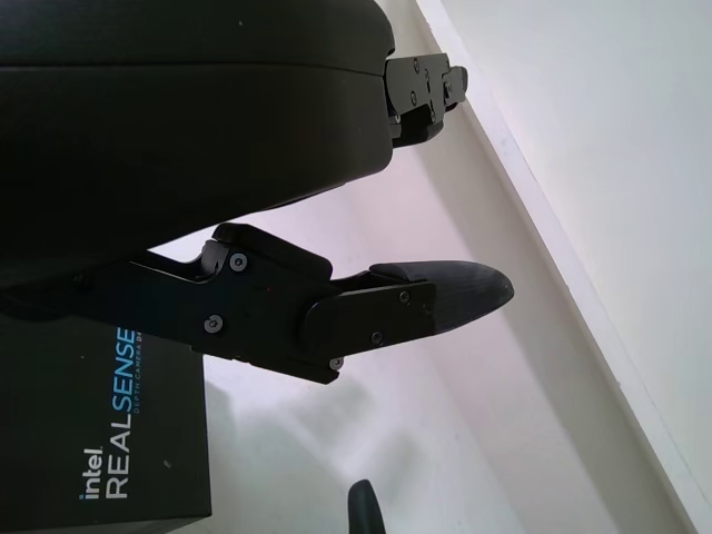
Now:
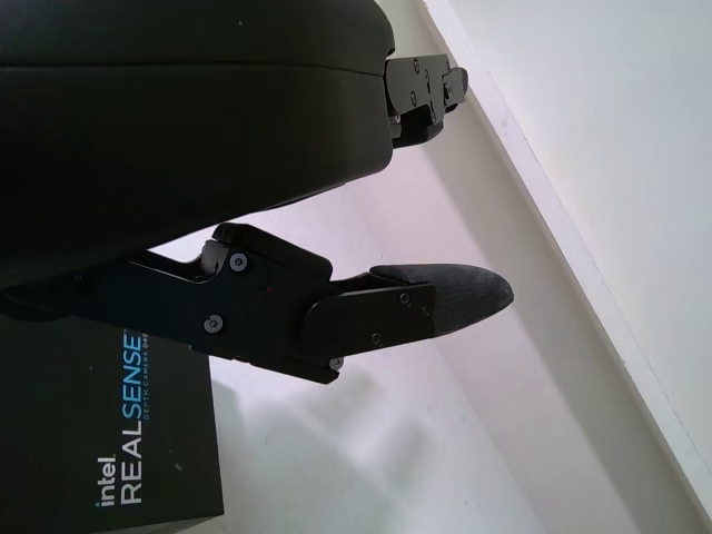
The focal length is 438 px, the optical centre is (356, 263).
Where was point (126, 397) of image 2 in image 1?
[116, 389]
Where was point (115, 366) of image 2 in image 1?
[107, 357]
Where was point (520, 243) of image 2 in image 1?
[517, 260]
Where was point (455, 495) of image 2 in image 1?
[446, 513]
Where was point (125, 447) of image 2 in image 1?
[113, 440]
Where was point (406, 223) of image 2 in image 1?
[405, 236]
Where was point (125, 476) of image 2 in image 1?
[111, 470]
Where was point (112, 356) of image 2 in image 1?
[105, 347]
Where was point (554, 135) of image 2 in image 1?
[554, 154]
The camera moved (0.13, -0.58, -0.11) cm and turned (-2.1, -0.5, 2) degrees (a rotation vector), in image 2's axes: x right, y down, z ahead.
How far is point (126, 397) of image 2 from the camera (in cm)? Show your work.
In image 1: (116, 389)
Lens distortion: small
Without the rotation = (116, 389) rotated by (2.1, 0.5, -2) degrees = (128, 379)
Disparity in y = 379 - 397 = -18 px
Pixels from centre = 379 - 263 = 116 px
Depth = (focal length × move down - pixels from centre × move ahead) / disparity = (438 × (-0.58) - 116 × (-0.11)) / (-18) = (-254.04 - (-12.76)) / (-18) = -241.28 / (-18) = 13.4 cm
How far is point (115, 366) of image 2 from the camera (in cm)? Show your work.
In image 1: (107, 357)
Lens distortion: small
Without the rotation = (107, 357) rotated by (2.1, 0.5, -2) degrees = (117, 348)
Disparity in y = 348 - 366 = -18 px
Pixels from centre = 348 - 263 = 85 px
Depth = (focal length × move down - pixels from centre × move ahead) / disparity = (438 × (-0.58) - 85 × (-0.11)) / (-18) = (-254.04 - (-9.35)) / (-18) = -244.69 / (-18) = 13.6 cm
